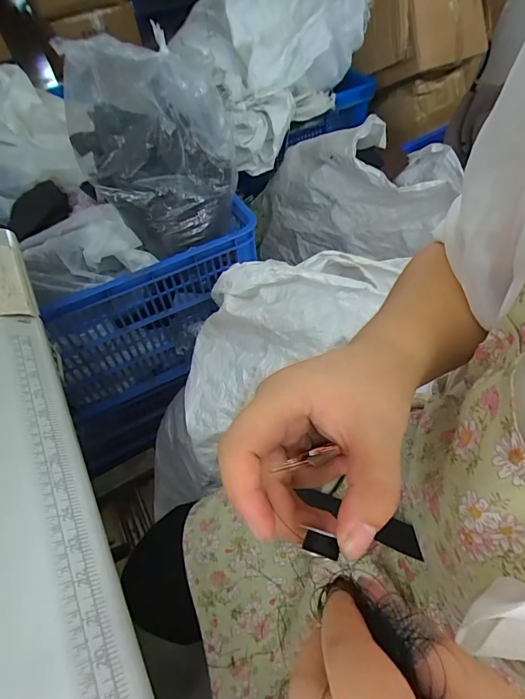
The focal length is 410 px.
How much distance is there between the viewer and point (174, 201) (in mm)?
658

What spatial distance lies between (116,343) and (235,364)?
0.931 feet

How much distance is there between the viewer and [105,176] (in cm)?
64.1

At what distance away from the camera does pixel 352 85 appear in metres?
1.225

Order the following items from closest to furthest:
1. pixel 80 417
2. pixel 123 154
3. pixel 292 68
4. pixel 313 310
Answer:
pixel 313 310, pixel 123 154, pixel 80 417, pixel 292 68

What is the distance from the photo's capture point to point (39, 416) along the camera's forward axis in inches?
14.48

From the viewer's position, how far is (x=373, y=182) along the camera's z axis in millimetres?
926

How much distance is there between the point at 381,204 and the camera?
956 millimetres

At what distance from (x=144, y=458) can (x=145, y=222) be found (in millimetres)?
601

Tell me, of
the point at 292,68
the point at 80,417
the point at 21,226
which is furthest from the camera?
the point at 292,68

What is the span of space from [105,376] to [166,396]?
0.164m

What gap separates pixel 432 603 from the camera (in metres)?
0.342

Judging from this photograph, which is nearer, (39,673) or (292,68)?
(39,673)

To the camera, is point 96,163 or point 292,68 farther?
point 292,68

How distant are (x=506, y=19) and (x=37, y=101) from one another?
169.3 centimetres

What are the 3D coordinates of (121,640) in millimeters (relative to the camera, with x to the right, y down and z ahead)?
(-95, 196, 272)

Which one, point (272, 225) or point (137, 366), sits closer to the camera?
point (137, 366)

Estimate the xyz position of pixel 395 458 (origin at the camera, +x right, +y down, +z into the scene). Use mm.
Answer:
(60, 50, 184)

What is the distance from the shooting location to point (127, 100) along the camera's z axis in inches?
24.10

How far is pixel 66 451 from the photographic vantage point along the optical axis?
0.356 meters

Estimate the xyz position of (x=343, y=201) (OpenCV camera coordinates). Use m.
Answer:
(0.200, -0.366, 1.000)

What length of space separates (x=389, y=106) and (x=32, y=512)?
1412 millimetres

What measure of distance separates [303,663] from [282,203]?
3.542 ft
